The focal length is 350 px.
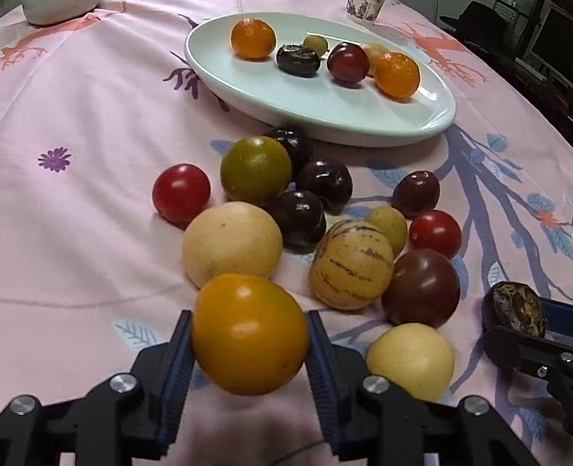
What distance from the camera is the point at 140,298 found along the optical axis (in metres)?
0.146

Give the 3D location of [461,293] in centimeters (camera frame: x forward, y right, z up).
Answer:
(18.3, 10.4, -3.5)

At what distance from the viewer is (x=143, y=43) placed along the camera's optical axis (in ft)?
1.022

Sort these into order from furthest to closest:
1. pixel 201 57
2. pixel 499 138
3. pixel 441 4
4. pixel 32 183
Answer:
1. pixel 441 4
2. pixel 499 138
3. pixel 201 57
4. pixel 32 183

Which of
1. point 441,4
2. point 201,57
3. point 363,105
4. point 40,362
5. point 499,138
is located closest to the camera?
point 40,362

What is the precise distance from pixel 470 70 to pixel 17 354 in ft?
1.953

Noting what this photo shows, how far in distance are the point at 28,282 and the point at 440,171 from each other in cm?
29.2

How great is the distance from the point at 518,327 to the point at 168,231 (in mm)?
191

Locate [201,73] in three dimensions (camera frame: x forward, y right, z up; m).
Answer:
(0.223, -0.059, 0.115)

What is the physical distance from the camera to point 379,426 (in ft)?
0.221

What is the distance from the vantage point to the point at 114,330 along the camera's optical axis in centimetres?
13.5

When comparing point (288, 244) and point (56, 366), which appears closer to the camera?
point (56, 366)

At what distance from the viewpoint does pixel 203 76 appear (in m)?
0.223

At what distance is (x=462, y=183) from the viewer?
255mm

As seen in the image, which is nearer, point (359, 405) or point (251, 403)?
point (359, 405)

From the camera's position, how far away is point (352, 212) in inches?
8.22

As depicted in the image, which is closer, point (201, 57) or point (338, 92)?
point (201, 57)

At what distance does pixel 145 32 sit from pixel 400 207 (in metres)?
0.359

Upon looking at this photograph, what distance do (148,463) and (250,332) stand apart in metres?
0.070

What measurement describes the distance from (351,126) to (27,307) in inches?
8.29

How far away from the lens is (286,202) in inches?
6.58

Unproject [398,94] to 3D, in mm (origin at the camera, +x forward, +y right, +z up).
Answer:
(298, 109, 130)

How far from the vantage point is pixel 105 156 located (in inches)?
7.93
